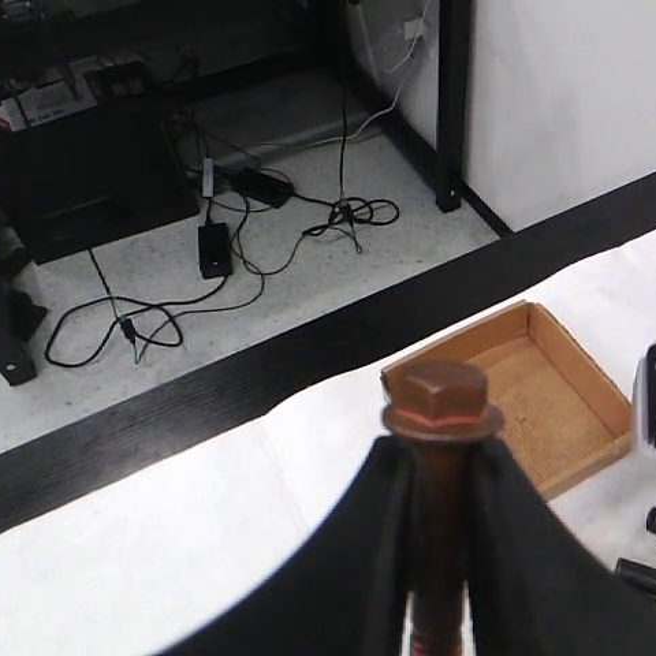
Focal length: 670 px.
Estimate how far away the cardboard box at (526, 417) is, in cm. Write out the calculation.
Actual size ≈ 16.1 cm
Endpoints: (452, 334), (582, 480)
Size in the image = sqrt((582 - 452)^2 + (480 - 334)^2) = 195 px
Distance from the camera = focal length * actual size / size in the image = 670 * 16.1 / 195 = 55.3 cm
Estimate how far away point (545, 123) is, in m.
1.340
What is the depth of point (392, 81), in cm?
184.4
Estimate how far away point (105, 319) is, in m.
1.573
